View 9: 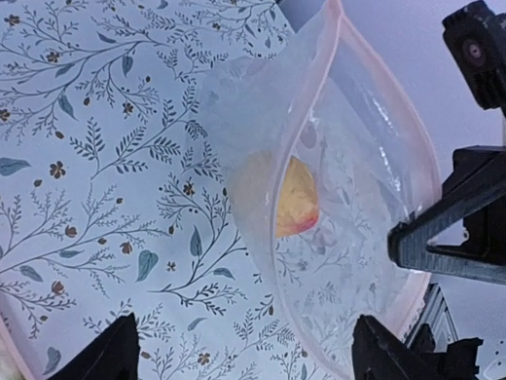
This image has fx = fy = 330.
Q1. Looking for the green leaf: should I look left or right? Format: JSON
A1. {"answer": "left"}

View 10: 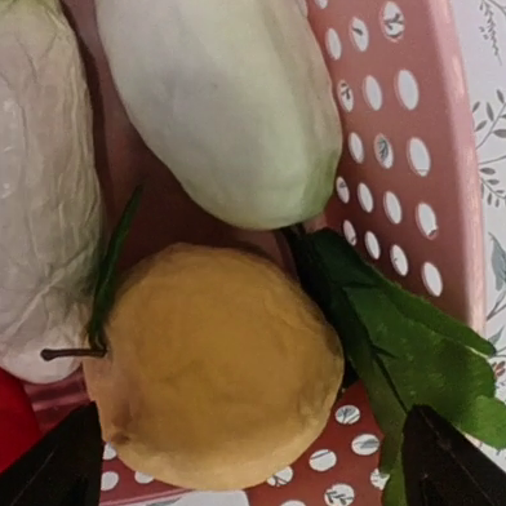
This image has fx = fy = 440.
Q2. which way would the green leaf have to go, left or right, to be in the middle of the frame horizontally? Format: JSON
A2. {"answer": "right"}

